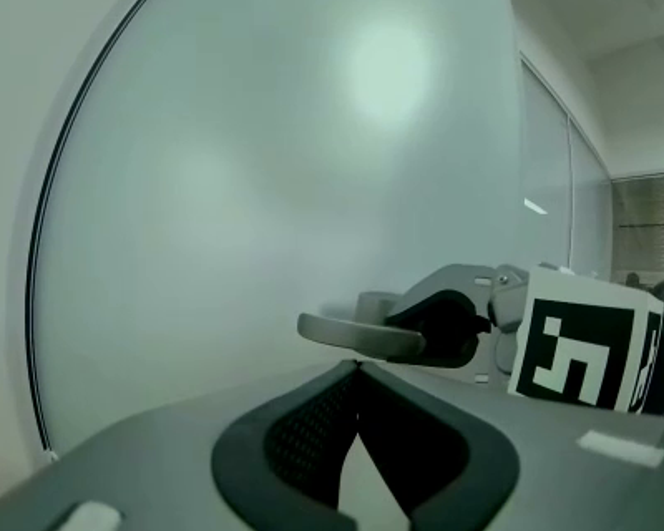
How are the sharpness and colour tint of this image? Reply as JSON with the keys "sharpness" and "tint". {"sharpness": "somewhat soft", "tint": "slightly green"}
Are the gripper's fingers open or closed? The gripper looks closed, with its fingertips meeting.
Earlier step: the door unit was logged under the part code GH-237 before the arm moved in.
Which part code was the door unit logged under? The door unit was logged under part code GH-237.
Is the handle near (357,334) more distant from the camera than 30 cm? no
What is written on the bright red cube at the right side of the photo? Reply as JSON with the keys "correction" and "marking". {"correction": "The cube is white, not bright red", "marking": "a black and white square marker pattern, with no readable writing"}
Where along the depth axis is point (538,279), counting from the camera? 10.7 cm
